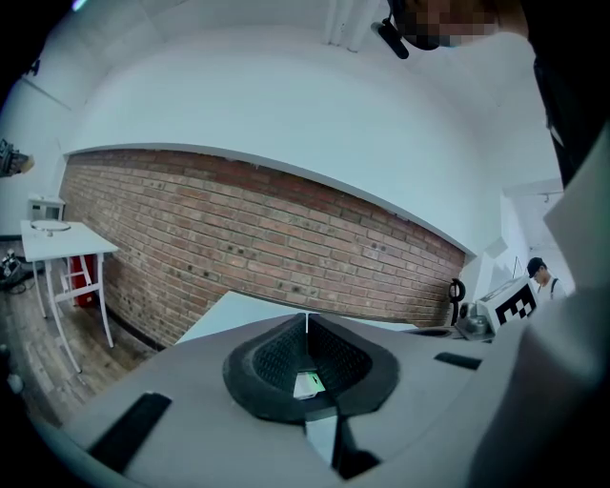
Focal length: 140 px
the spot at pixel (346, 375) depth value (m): 0.061
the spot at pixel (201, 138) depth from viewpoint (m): 0.514
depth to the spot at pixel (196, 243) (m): 0.662
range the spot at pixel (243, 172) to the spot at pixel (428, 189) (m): 1.076
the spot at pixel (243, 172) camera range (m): 0.681
